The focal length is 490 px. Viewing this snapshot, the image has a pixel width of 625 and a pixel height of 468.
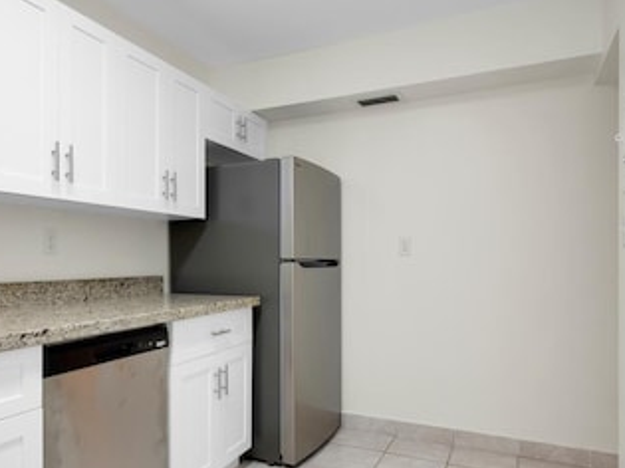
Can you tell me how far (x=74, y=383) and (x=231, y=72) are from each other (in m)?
2.53

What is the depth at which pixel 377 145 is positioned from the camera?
334 cm

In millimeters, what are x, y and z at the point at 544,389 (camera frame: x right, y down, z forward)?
(1295, 900, 2924)

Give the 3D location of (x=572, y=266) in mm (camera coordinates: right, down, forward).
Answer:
(1412, 195, 2906)

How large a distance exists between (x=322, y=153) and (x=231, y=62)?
88 cm

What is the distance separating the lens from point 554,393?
290cm

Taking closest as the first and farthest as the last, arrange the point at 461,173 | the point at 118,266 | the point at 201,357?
the point at 201,357 < the point at 118,266 < the point at 461,173

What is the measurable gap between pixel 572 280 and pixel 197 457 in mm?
2223

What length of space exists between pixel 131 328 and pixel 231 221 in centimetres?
115

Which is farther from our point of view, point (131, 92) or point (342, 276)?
point (342, 276)

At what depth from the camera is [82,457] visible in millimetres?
1489

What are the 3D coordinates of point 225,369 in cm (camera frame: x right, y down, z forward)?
(-44, 68, 235)

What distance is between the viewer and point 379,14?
112 inches

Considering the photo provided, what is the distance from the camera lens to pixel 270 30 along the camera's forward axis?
2.96 m

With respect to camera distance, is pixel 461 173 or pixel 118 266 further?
pixel 461 173

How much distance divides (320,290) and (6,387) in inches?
75.4

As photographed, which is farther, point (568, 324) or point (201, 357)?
point (568, 324)

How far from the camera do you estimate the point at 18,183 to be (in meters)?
1.69

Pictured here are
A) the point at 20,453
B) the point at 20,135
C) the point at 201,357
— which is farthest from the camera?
the point at 201,357

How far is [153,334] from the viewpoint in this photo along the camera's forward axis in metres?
1.84

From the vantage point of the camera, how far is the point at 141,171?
2.28m

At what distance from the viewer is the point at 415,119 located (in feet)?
10.7

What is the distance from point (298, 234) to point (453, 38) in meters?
1.39
